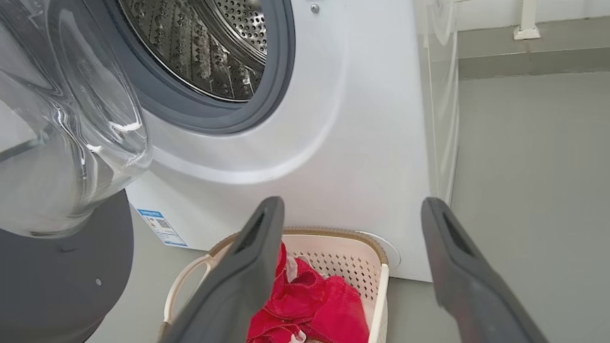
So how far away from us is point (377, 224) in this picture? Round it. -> 49 cm
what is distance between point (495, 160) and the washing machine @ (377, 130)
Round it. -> 48 cm
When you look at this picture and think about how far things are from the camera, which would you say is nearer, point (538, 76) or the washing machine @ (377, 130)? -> the washing machine @ (377, 130)
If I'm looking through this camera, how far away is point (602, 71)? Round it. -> 89 cm
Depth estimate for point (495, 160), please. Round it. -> 73 cm
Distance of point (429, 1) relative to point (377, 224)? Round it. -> 30 cm
